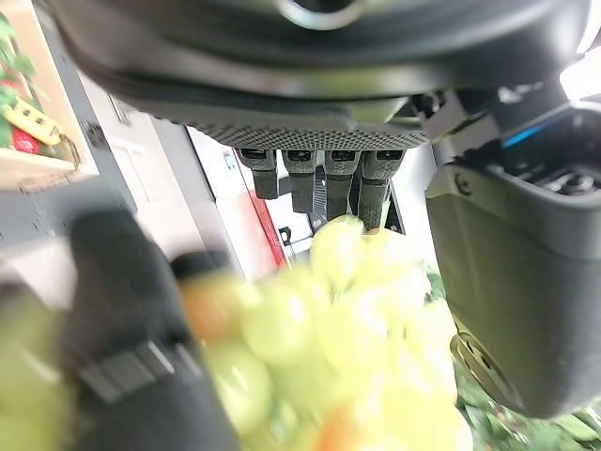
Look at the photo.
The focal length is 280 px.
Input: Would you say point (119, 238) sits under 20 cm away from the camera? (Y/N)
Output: Y
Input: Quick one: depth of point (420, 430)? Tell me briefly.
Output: Roughly 9 cm.
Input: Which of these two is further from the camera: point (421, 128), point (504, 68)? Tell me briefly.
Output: Point (421, 128), I'd say.
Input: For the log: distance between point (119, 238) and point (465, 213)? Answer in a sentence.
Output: It's about 9 cm.
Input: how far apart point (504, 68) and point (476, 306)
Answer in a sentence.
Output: They're about 5 cm apart.
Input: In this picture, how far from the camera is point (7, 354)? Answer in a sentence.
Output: It's about 7 cm away.
